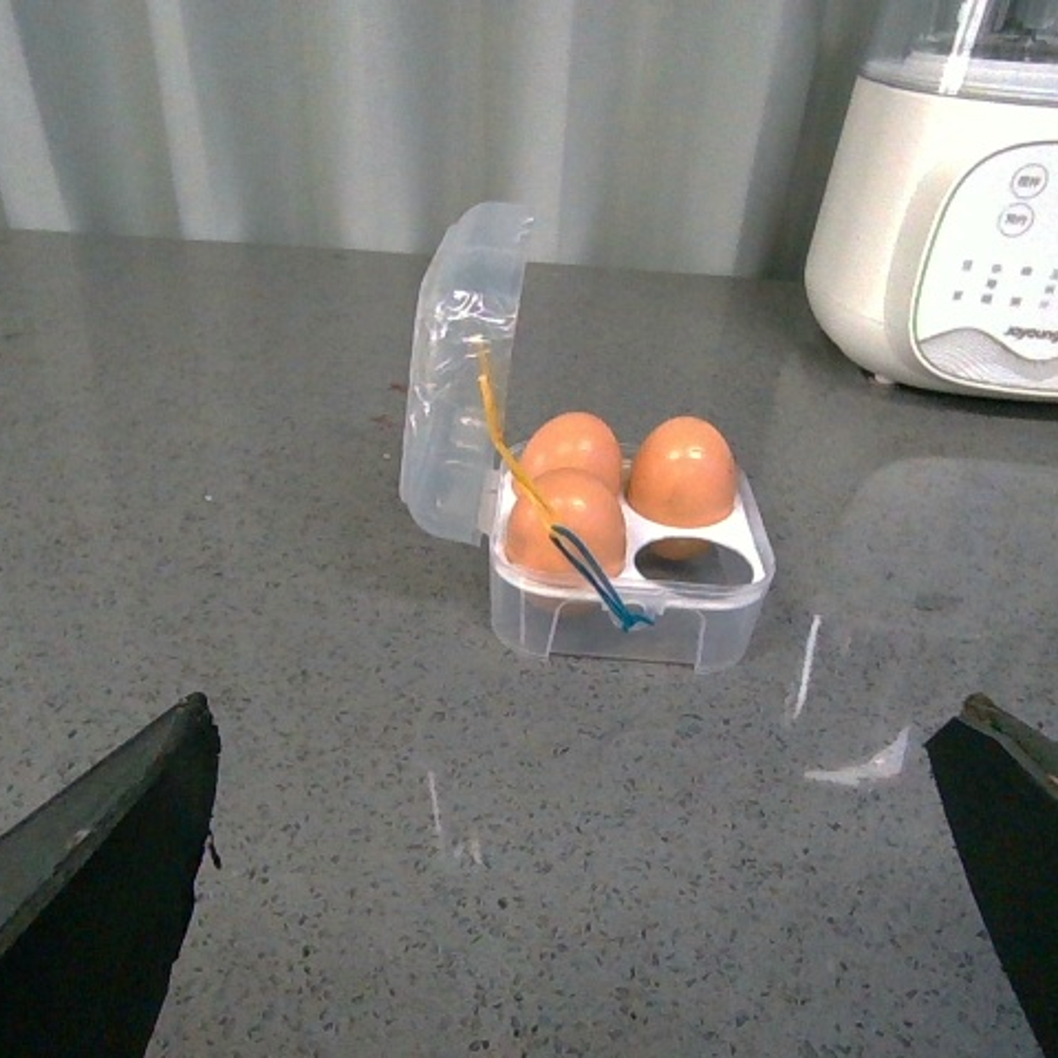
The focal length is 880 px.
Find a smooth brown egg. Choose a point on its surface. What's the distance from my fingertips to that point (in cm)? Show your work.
Where the fingertips would meet: pixel (573, 727), depth: about 10.2 cm
Smooth brown egg: pixel (578, 441), depth: about 33.0 cm
Ahead = object depth - fingertip depth = 33.0 - 10.2 = 22.8 cm
Right of the fingertips: about 2.2 cm
Down from the fingertips: about -5.9 cm
Total distance = sqrt(ahead^2 + right^2 + down^2) = sqrt(22.8^2 + 2.2^2 + (-5.9)^2) = 23.7 cm
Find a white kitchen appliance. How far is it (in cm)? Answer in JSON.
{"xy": [1010, 236], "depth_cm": 45.5}
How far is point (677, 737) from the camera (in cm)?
28.4
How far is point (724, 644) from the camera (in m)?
0.308
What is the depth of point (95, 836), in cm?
7.5
